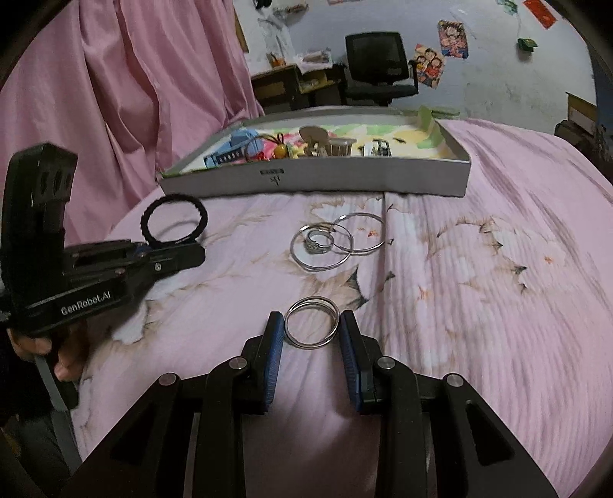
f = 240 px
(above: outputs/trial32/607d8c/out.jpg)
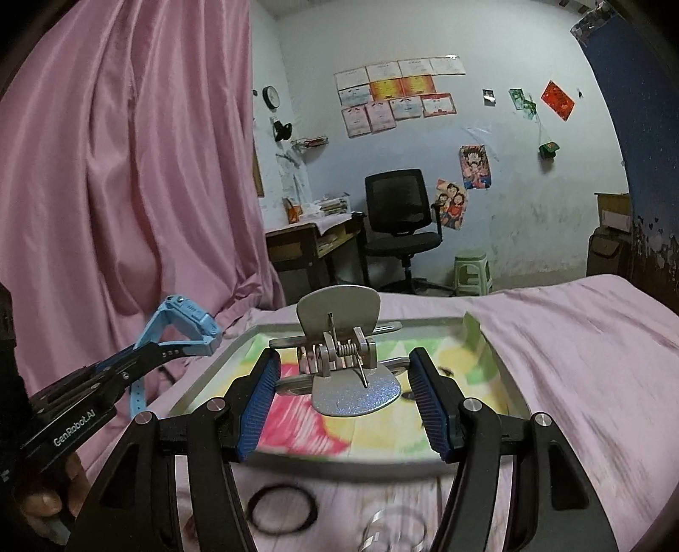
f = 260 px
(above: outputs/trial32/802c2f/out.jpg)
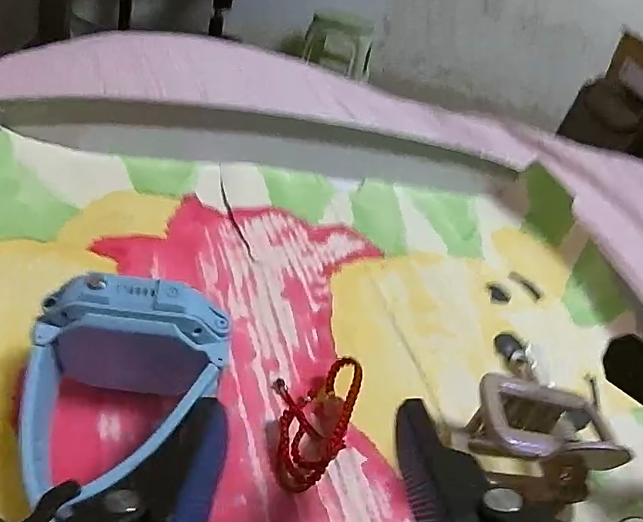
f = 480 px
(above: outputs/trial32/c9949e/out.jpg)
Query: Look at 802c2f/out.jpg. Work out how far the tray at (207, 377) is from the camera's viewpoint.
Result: 28.6 cm
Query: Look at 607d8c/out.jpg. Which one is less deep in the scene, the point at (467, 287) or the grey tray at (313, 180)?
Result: the point at (467, 287)
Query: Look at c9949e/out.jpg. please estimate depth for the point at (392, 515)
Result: 13.3 cm
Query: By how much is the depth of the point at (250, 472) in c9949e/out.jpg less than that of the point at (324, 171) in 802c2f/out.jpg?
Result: 188.6 cm
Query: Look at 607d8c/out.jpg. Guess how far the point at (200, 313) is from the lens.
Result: 12.4 cm
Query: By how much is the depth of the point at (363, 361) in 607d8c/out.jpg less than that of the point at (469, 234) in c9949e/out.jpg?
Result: 20.4 cm
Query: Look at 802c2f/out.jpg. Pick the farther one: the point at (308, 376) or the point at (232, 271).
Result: the point at (232, 271)
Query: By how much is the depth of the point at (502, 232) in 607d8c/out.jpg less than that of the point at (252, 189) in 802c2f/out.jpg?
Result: 88.7 cm
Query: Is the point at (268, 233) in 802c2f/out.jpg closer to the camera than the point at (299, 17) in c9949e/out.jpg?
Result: yes
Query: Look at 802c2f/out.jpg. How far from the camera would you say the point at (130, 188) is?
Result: 43.7 cm
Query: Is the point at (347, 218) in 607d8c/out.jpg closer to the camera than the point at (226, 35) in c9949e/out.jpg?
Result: yes
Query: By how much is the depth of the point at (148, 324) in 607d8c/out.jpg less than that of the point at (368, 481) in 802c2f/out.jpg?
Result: 4.7 cm
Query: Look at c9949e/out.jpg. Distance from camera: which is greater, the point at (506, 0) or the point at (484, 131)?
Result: the point at (506, 0)
